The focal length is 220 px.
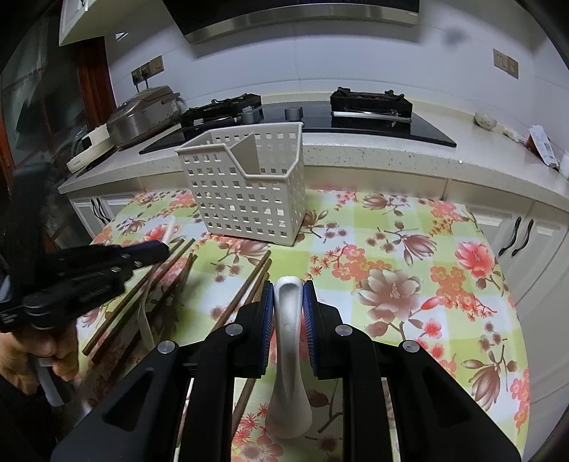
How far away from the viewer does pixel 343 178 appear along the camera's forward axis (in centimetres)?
37.4

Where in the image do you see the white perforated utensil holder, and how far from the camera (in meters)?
(245, 192), 0.256 meters

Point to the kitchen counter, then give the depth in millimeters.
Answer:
(373, 156), 316 millimeters

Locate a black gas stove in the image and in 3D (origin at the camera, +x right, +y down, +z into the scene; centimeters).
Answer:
[370,102], at (20.7, -32.5, 43.7)

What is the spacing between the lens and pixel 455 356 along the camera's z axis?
5.81 inches

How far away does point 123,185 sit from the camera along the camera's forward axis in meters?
0.54

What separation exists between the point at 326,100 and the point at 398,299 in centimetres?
81.0

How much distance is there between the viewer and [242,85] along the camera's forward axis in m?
0.79

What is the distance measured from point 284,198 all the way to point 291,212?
25mm

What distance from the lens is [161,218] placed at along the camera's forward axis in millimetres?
399

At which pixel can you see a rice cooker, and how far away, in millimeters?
[142, 113], 619 millimeters

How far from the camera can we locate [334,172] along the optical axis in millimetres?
369

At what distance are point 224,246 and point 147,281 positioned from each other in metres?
0.13

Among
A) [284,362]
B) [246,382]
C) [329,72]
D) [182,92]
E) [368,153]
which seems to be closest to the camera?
[284,362]

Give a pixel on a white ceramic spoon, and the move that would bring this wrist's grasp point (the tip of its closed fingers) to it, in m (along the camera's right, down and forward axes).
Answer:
(288,355), offset (0.000, 0.030, -0.021)

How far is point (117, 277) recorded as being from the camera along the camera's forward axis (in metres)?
0.11

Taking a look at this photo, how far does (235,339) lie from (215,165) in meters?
0.22

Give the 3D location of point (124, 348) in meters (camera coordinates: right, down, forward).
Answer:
(-0.200, 0.141, 0.188)

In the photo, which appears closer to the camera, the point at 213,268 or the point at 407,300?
the point at 407,300

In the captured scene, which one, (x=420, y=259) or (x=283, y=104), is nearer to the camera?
(x=420, y=259)

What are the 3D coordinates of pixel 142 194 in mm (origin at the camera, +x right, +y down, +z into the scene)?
(-403, -114, 513)

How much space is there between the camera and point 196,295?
0.821ft
